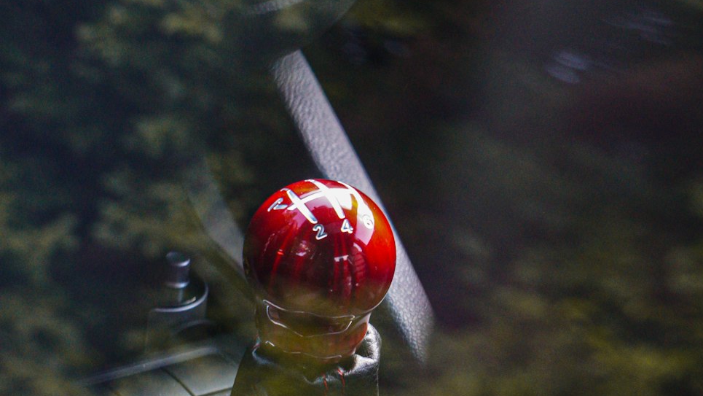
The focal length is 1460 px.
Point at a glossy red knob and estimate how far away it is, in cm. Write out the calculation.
Pixel: (317, 267)
Endpoints: (309, 356), (328, 179)
Size in the image = √((328 − 309)² + (356 − 179)²) = 178 px
Actual size ≈ 5.7 cm
Distance from the camera = focal length × actual size ÷ size in the image = 1460 × 5.7 ÷ 178 = 46.8 cm
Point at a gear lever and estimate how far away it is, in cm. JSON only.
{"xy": [302, 349], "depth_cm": 48.9}
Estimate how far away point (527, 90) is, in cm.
46.3
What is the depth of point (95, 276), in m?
0.756
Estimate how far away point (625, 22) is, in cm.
42.7
